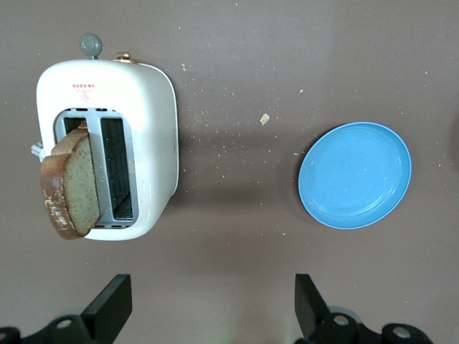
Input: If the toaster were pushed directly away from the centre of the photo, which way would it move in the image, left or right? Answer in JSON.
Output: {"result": "left"}
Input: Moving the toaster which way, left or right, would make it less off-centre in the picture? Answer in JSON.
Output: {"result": "right"}
